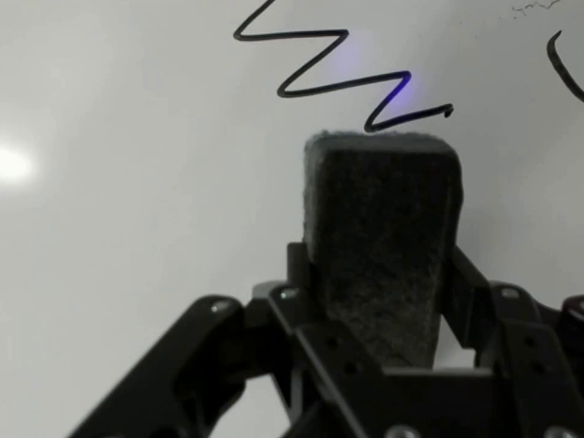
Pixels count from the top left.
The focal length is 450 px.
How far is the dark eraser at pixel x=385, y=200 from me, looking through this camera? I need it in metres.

Approximately 0.142 metres.

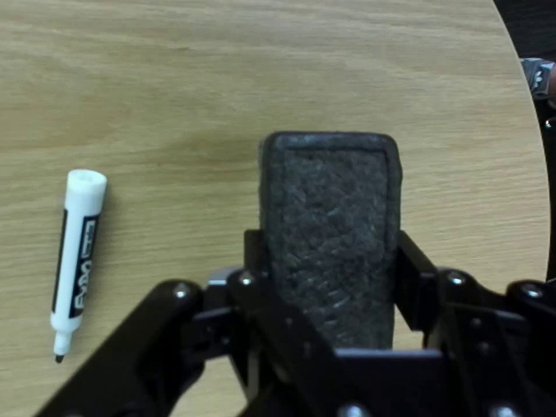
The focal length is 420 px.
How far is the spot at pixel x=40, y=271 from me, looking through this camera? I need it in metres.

Approximately 0.227 metres.

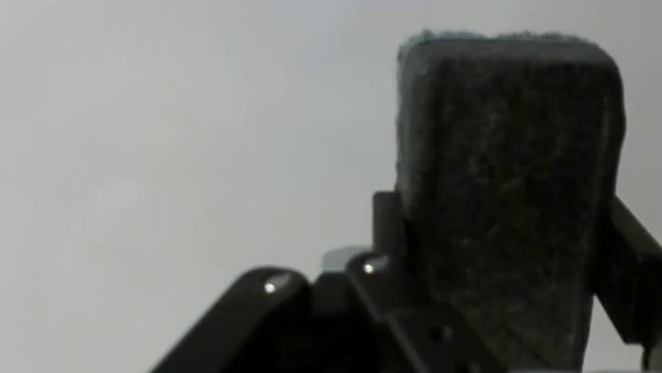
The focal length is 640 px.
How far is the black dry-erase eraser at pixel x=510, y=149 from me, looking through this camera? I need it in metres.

Approximately 0.138 metres.

